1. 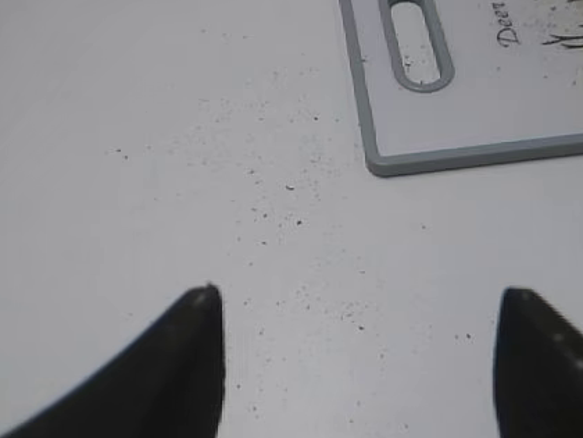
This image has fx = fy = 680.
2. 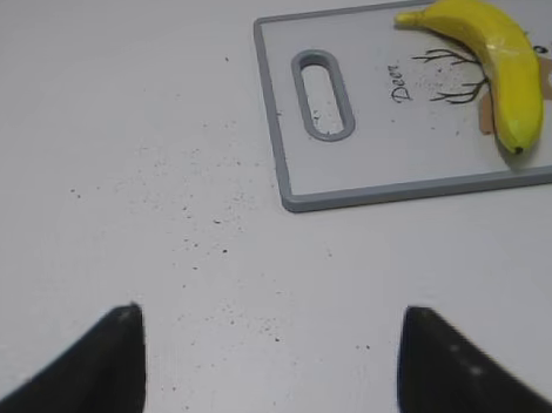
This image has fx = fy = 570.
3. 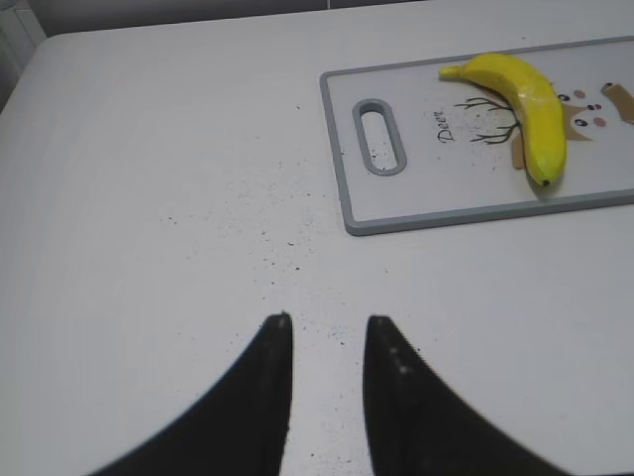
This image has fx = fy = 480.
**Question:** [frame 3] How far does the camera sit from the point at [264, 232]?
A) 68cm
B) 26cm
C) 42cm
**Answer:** C

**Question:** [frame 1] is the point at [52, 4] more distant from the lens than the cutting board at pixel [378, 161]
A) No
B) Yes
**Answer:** B

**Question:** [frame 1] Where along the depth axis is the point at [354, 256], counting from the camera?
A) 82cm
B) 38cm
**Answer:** B

